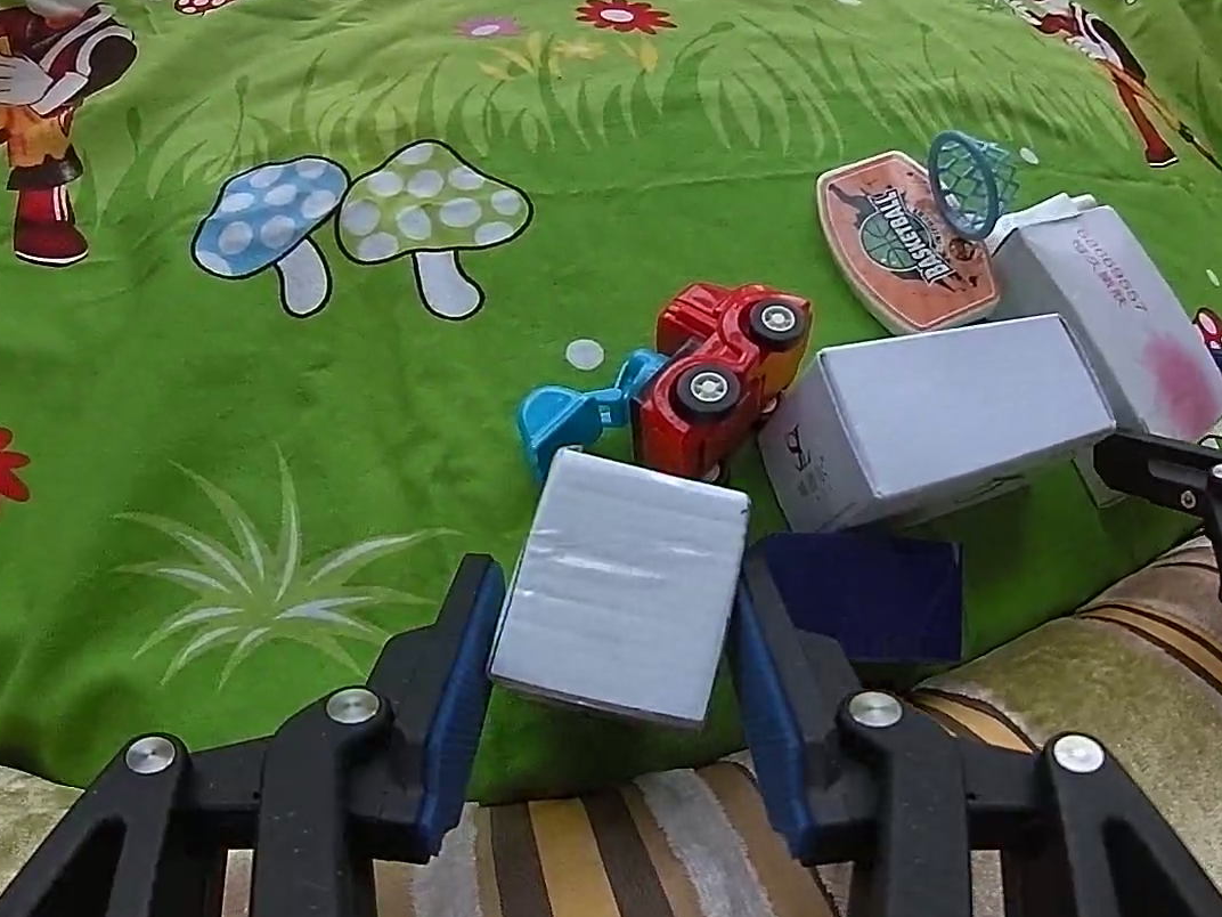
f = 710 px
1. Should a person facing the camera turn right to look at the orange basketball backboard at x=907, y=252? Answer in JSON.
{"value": "no"}
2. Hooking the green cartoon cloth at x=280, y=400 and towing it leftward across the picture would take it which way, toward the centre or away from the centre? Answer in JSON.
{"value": "away from the centre"}
